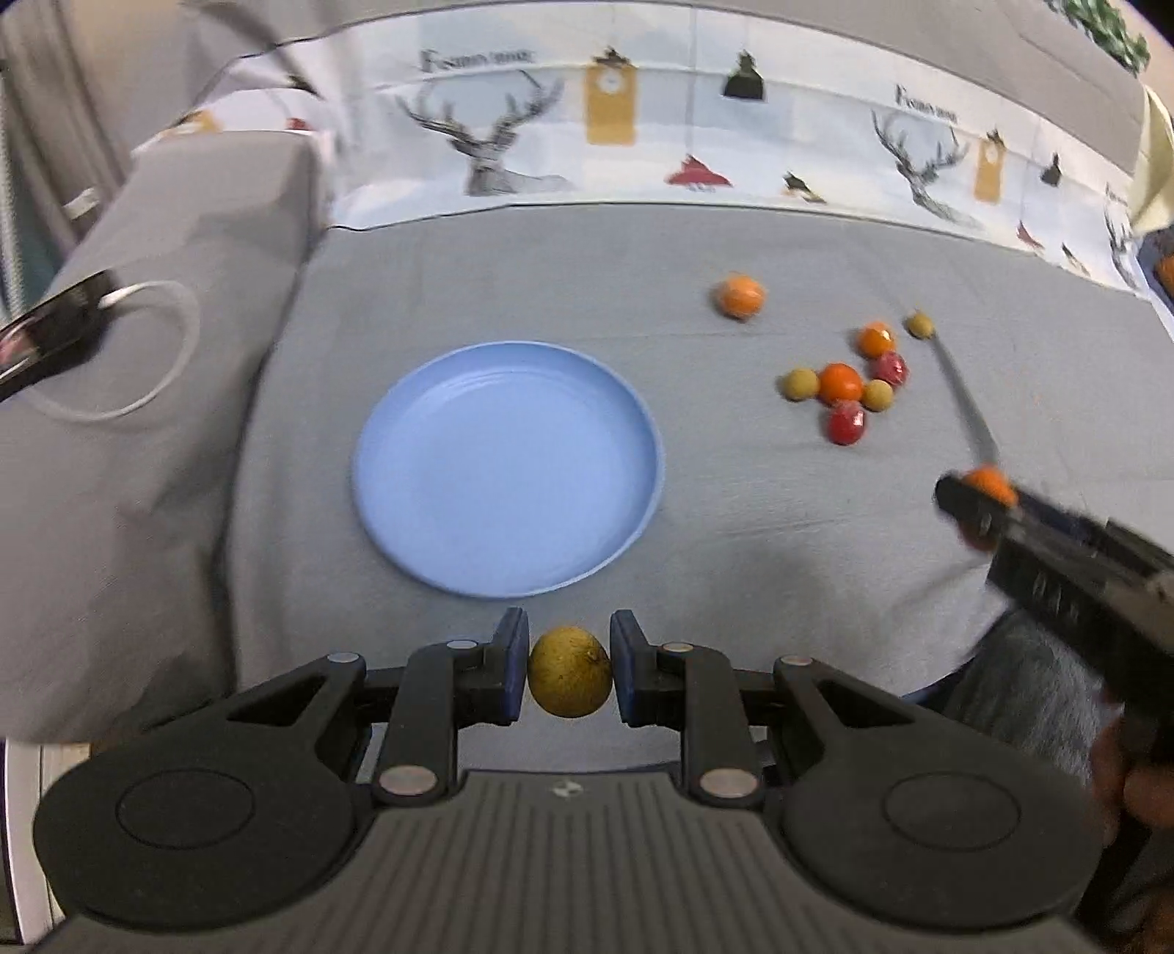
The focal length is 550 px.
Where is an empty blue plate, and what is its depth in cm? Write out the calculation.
Location: (505, 470)
Edges: (356, 505), (656, 433)
Size in the image = √((656 - 356)² + (505 - 433)²) = 309 px
Actual size ≈ 19.9 cm
Depth = focal length × actual size / size in the image = 550 × 19.9 / 309 = 35.4 cm
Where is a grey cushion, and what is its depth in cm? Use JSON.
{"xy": [147, 351], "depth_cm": 24.7}
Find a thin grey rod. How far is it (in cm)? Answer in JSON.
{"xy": [965, 402], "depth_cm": 41.2}
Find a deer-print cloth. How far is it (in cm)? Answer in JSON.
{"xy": [662, 147], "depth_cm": 57.5}
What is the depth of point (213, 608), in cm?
26.7
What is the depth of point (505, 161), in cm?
56.7
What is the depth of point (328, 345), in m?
0.421
